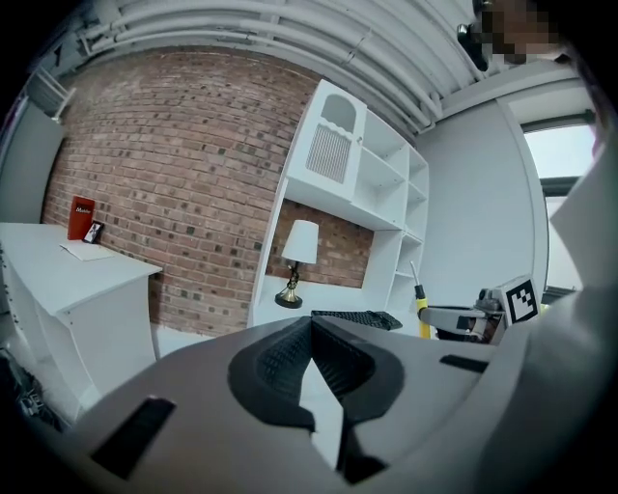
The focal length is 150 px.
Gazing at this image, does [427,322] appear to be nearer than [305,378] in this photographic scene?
Yes

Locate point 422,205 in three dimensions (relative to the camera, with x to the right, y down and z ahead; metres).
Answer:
(0.843, -0.311, 0.908)

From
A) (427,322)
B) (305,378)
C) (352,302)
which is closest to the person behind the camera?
(427,322)

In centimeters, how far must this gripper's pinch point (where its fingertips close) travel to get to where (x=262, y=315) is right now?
45.0

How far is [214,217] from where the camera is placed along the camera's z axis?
2.276 ft

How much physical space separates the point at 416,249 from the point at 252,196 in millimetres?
1132

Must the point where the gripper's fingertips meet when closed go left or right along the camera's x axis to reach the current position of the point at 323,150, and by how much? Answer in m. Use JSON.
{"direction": "right", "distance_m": 0.054}

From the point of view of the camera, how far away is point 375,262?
3.026 feet

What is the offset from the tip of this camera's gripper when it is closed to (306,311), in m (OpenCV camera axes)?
(-0.020, 0.232, 0.501)

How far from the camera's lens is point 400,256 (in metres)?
1.019

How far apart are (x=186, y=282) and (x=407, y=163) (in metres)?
1.523

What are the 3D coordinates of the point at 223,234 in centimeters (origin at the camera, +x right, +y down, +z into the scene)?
(-46.2, -6.3, 71.8)

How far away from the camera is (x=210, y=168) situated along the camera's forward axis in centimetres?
65.8

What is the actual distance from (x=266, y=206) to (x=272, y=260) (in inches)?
12.25

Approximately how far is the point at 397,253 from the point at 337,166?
585 mm

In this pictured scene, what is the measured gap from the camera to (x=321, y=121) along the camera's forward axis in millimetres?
531

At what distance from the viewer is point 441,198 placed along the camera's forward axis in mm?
1023

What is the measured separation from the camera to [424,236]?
2.898 ft

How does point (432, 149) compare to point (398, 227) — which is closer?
point (398, 227)

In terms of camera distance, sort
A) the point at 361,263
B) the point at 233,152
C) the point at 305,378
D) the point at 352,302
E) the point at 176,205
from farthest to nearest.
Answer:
the point at 361,263, the point at 352,302, the point at 233,152, the point at 176,205, the point at 305,378

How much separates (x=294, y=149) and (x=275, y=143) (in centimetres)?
39.7

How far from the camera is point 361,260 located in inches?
41.81

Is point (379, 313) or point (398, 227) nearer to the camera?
point (379, 313)

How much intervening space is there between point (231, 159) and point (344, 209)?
0.690 meters

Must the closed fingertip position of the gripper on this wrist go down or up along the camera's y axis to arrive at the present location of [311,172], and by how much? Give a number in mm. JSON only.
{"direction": "up", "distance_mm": 344}

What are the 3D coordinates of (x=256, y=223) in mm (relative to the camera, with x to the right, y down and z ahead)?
(-295, -130, 779)

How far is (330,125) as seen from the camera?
548 millimetres
